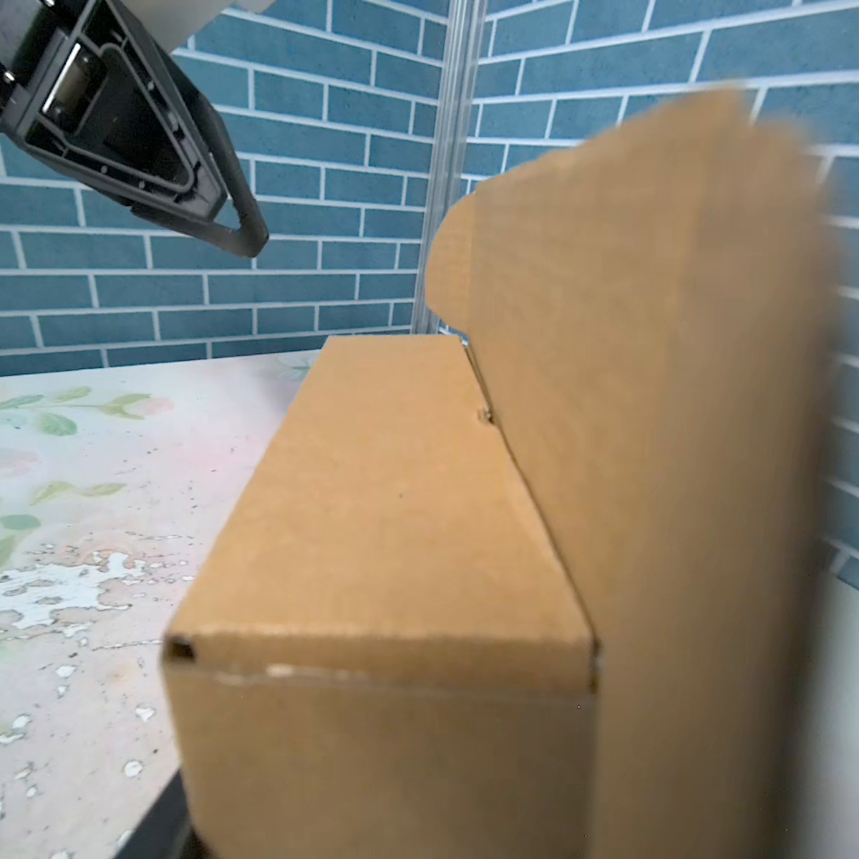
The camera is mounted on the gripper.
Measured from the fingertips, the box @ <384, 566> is 47 millimeters away.
